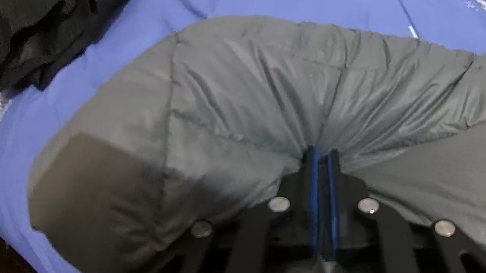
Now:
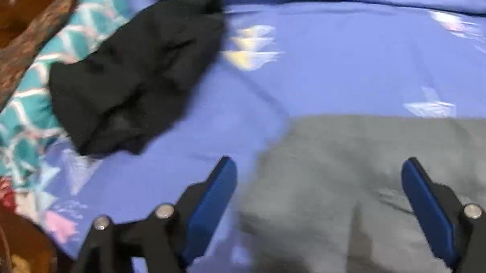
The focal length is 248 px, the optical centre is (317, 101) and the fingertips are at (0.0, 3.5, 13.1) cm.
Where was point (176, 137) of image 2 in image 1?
[82, 63]
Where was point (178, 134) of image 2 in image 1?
[84, 60]
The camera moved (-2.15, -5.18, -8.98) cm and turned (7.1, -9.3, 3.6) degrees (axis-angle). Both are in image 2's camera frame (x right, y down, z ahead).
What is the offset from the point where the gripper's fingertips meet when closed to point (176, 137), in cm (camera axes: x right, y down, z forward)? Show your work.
Match in image 1: (82, 63)
Lens distortion: too large to triangulate
Depth by eye ≈ 30.5 cm
Right of the camera ≈ -19.9 cm
Down from the camera ≈ 5.1 cm
From the fingertips = (right, down, depth) - fingertips = (-19.9, 5.1, 30.5) - (0.0, 3.5, 13.1) = (-19.9, 1.6, 17.4) cm
Would the fingertips close on that exact spot? no
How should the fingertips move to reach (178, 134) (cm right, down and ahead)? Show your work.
Match in image 1: (84, 60)
Lens distortion: too large to triangulate
Depth by eye ≈ 30.9 cm
Right of the camera ≈ -19.8 cm
Down from the camera ≈ 4.7 cm
From the fingertips = (right, down, depth) - fingertips = (-19.8, 4.7, 30.9) - (0.0, 3.5, 13.1) = (-19.8, 1.2, 17.8) cm
Would the fingertips close on that exact spot? no
